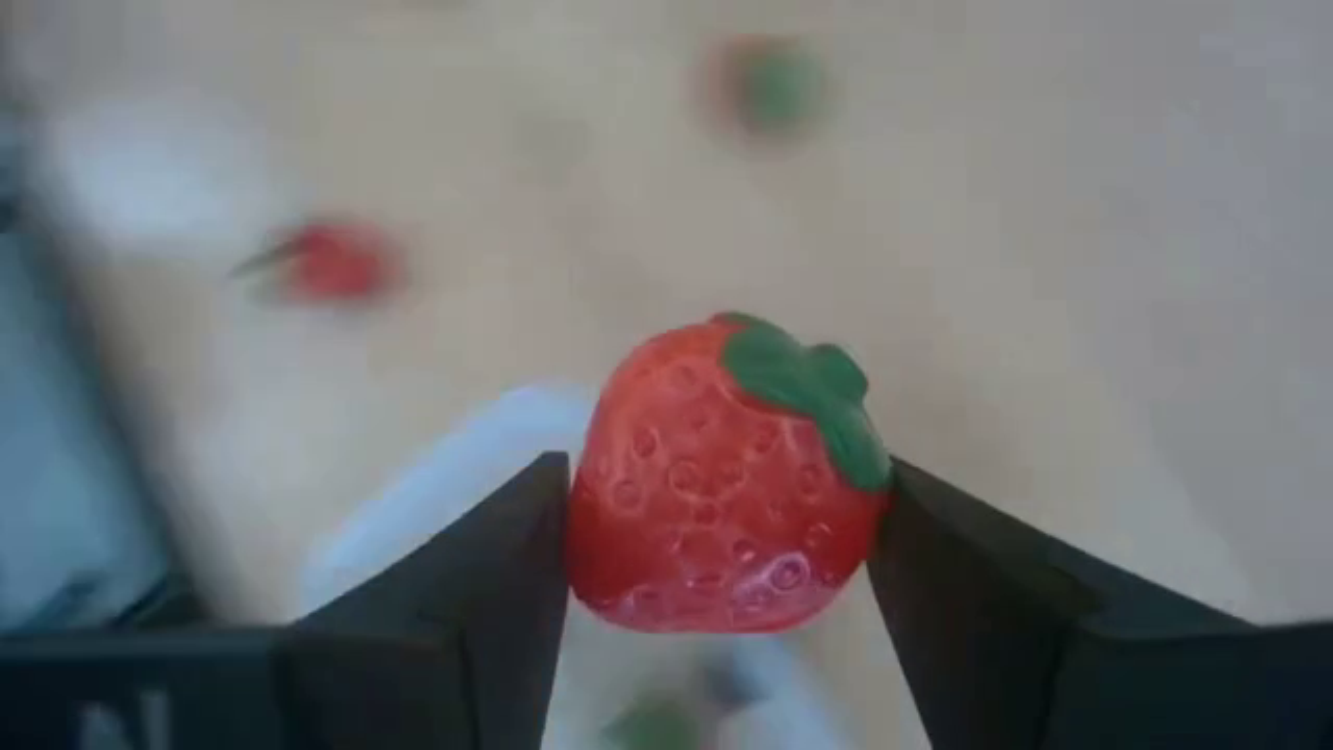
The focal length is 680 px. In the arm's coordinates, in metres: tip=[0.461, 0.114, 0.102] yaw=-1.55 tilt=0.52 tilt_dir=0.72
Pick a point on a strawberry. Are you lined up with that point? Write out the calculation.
Strawberry: at (719, 501)
Going straight down, the gripper lands at: (738, 490)
Gap right in the image ≈ 0.005 m (measured parallel to the ground, though from here the point appears left of the landing spot)
Gap up in the image ≈ 0.003 m
Image right, in the arm's axes = (cos(yaw), sin(yaw)) = (cos(-1.55), sin(-1.55)) = (0.021, -1.000)
Image up, in the arm's axes = (-sin(yaw), cos(yaw)) = (1.000, 0.021)
Move = gap right × image right + gap up × image up = 0.005 × (0.021, -1.000) + 0.003 × (1.000, 0.021) = (0.003, -0.005) m
Goal = tip + move = (0.461, 0.114) + (0.003, -0.005) = (0.464, 0.109) m
Length of the move = √(0.003² + (-0.005)²) = 0.006 m
Lined up (within 0.02 m)? 0.006 < 0.02, so yes
